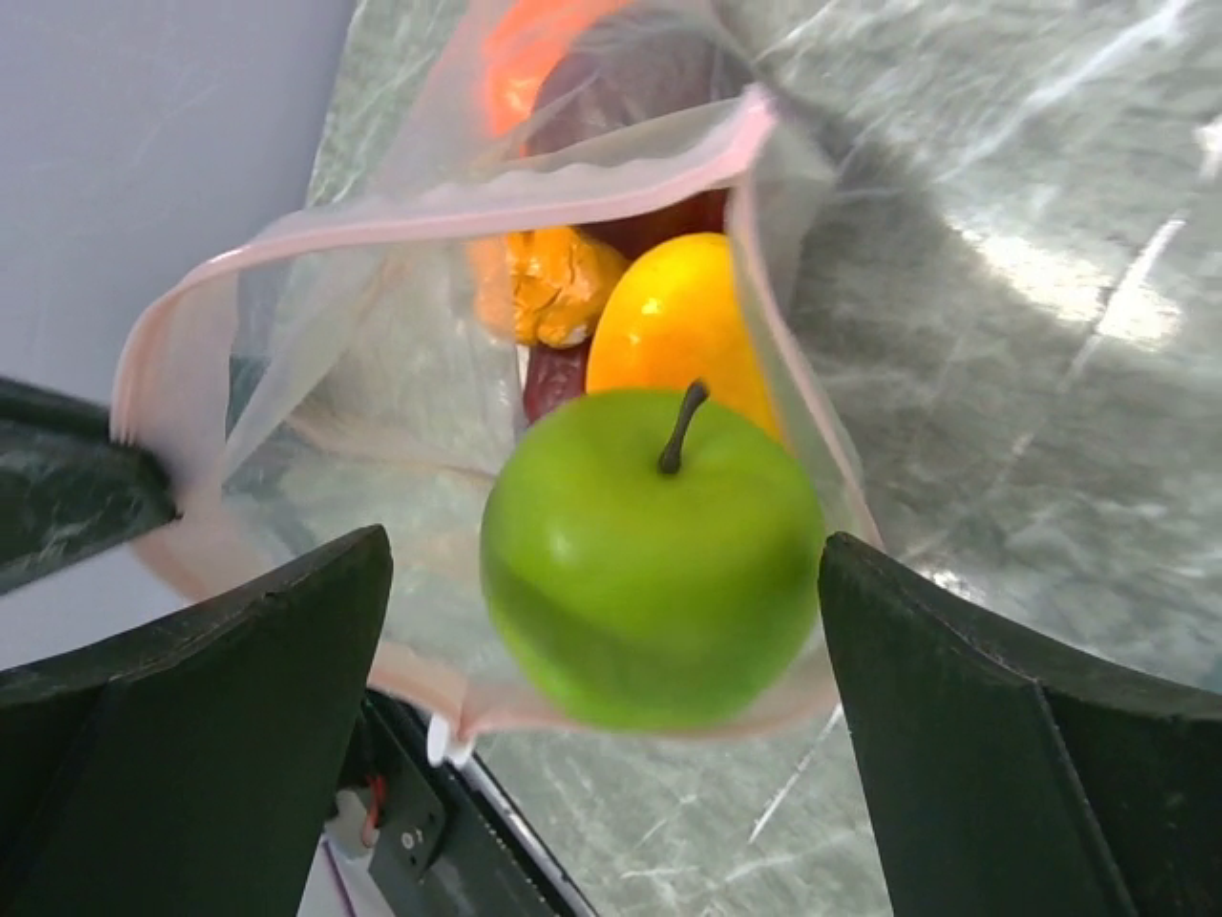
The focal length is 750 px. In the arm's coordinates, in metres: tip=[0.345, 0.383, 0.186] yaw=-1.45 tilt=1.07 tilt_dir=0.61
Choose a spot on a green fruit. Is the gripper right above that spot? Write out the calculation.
Green fruit: at (652, 593)
Going straight down, the gripper lands at: (598, 547)
Gap right in the picture ≈ 0.012 m
Gap up in the picture ≈ -0.008 m
Picture right, in the arm's axes = (cos(yaw), sin(yaw)) = (cos(-1.45), sin(-1.45)) = (0.121, -0.993)
Picture up, in the arm's axes = (-sin(yaw), cos(yaw)) = (0.993, 0.121)
Move = gap right × picture right + gap up × picture up = 0.012 × (0.121, -0.993) + (-0.008) × (0.993, 0.121) = (-0.006, -0.013) m
Goal = tip + move = (0.345, 0.383) + (-0.006, -0.013) = (0.339, 0.370) m
Length of the move = √((-0.006)² + (-0.013)²) = 0.014 m
Lined up (within 0.02 m)? 0.014 < 0.02, so yes
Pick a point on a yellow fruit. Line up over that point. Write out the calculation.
Yellow fruit: at (673, 329)
Going straight down, the gripper lands at: (598, 547)
Gap right in the picture ≈ -0.030 m (measured parallel to the ground, though from here the point appears right of the landing spot)
Gap up in the picture ≈ 0.055 m
Picture right, in the arm's axes = (cos(yaw), sin(yaw)) = (cos(-1.45), sin(-1.45)) = (0.121, -0.993)
Picture up, in the arm's axes = (-sin(yaw), cos(yaw)) = (0.993, 0.121)
Move = gap right × picture right + gap up × picture up = -0.030 × (0.121, -0.993) + 0.055 × (0.993, 0.121) = (0.051, 0.036) m
Goal = tip + move = (0.345, 0.383) + (0.051, 0.036) = (0.396, 0.419) m
Length of the move = √(0.051² + 0.036²) = 0.062 m
Lined up before moving (within 0.02 m)? 0.062 ≥ 0.02, so no
